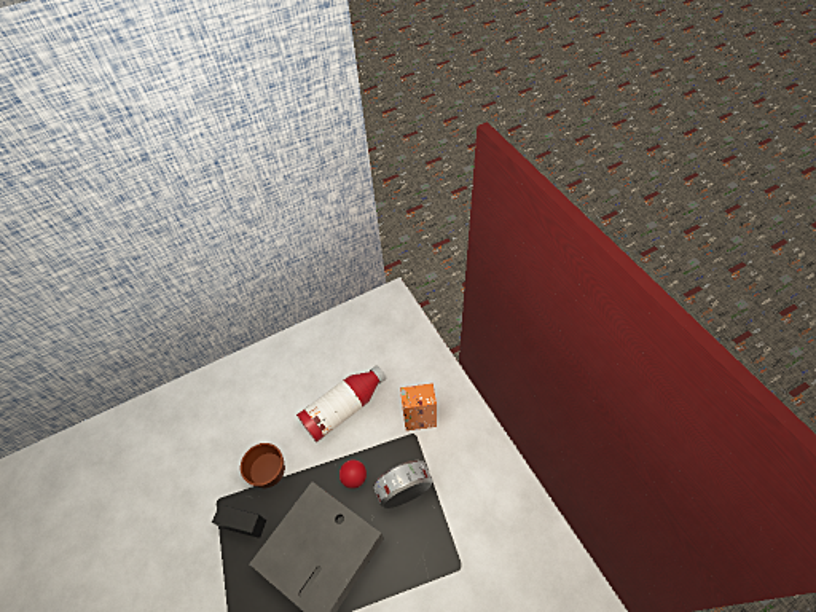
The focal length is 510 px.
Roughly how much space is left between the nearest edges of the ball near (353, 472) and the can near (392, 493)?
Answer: approximately 0.9 inches
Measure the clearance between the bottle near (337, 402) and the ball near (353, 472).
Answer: approximately 2.3 inches
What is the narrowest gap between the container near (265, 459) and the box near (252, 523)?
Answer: approximately 1.5 inches
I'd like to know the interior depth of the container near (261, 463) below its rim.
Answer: approximately 1.2 inches
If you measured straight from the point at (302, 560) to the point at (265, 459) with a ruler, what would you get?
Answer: approximately 7.2 inches
